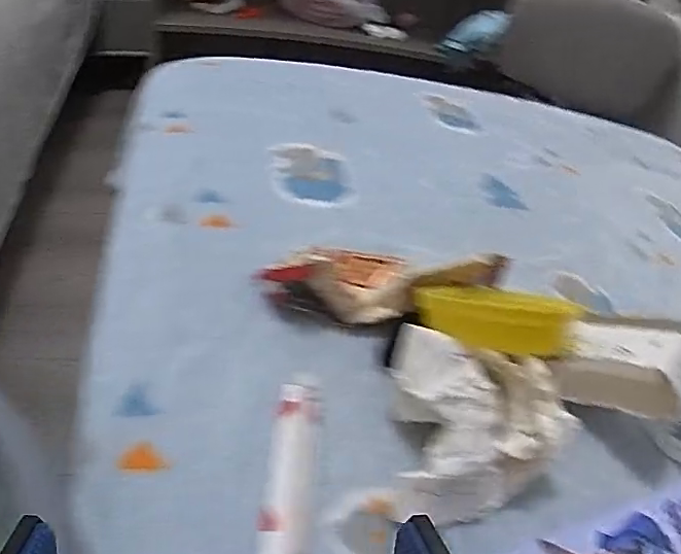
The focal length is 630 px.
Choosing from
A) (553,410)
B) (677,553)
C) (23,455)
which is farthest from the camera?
(553,410)

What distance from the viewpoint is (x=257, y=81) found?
22.29 inches

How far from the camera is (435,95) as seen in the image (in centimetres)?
63.4

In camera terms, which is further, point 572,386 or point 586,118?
point 586,118

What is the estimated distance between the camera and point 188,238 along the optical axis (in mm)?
346

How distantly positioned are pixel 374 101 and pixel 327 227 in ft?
0.800

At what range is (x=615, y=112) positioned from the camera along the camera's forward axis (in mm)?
1095

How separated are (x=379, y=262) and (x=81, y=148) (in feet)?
3.796

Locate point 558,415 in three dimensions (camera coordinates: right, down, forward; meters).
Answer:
(0.090, 0.052, 0.243)

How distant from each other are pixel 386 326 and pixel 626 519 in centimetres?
15.1

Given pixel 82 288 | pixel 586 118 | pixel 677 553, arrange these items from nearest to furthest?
pixel 677 553
pixel 586 118
pixel 82 288

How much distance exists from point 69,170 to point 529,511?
119.7 centimetres

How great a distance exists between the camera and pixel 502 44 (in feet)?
3.397

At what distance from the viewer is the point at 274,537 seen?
209 mm

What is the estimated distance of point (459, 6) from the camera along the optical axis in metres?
1.573

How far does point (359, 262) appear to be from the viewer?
12.72 inches

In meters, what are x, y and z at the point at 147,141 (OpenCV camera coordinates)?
(-0.134, -0.100, 0.434)

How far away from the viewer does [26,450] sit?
18.1 centimetres

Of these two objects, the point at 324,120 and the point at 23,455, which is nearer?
the point at 23,455

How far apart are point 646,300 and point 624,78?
0.795 metres

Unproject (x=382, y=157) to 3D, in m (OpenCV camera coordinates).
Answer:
(0.033, -0.092, 0.481)

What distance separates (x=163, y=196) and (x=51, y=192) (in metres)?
0.883

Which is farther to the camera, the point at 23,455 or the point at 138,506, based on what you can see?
the point at 138,506
